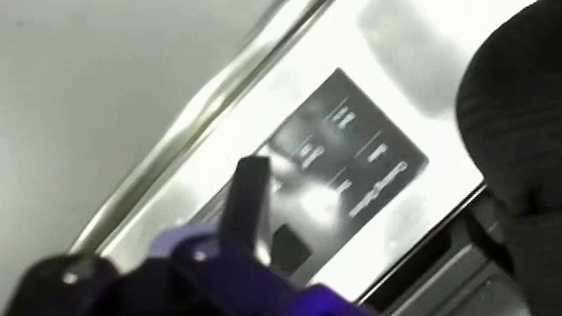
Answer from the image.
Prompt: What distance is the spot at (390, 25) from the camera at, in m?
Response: 0.406 meters

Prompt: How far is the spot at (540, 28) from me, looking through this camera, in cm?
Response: 34.4 centimeters

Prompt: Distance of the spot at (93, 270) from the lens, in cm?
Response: 10.9 centimeters

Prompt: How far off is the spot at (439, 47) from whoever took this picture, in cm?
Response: 40.2 centimeters

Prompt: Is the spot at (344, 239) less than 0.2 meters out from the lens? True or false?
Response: false

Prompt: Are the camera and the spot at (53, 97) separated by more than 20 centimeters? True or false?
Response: true

